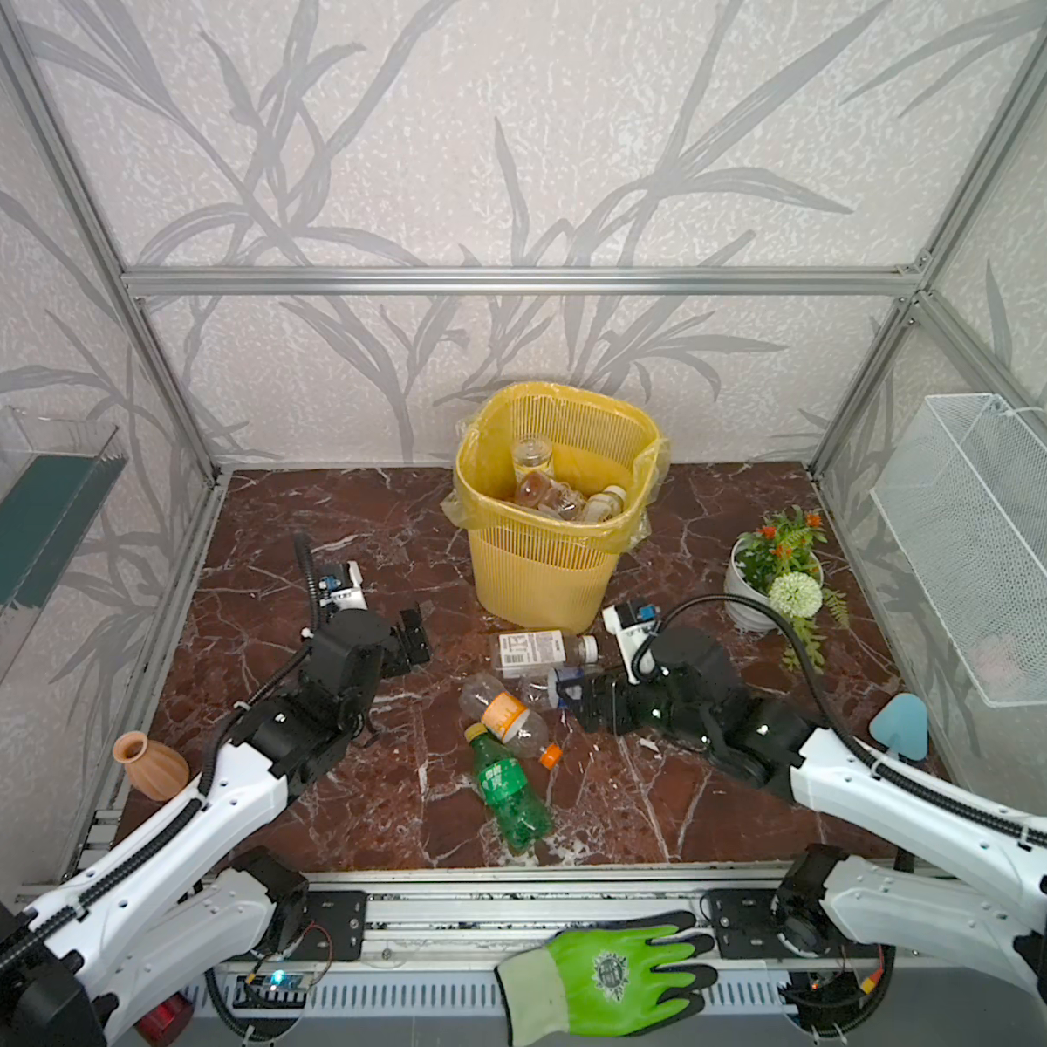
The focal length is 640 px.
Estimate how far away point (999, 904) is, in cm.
45.5
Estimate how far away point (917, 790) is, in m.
0.496
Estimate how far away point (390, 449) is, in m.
1.244
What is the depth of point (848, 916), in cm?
61.6
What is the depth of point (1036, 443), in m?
0.748
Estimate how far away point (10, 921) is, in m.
0.410
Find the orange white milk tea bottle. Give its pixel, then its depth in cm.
(603, 507), 92.9 cm
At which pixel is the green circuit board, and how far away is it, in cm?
(289, 986), 71.2 cm
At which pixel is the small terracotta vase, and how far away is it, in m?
(148, 763), 0.768 m
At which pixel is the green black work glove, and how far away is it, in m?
(603, 981), 0.705 m
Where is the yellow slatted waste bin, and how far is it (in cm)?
(537, 568), 84.3 cm
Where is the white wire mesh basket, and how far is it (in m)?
(1023, 599), 0.789 m
